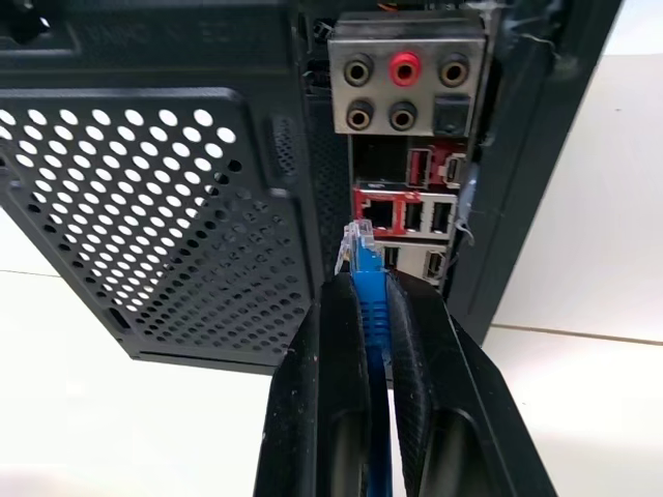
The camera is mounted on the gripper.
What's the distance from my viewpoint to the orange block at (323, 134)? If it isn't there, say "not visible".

not visible

When you look at this picture and think about how far things are from the camera, which would you say is nearer, the USB sockets at (432, 216) or the point at (450, 377)? If it isn't there, say "not visible".

The point at (450, 377).

How far does the point at (444, 95) sit from the point at (384, 150)?

~24 mm.

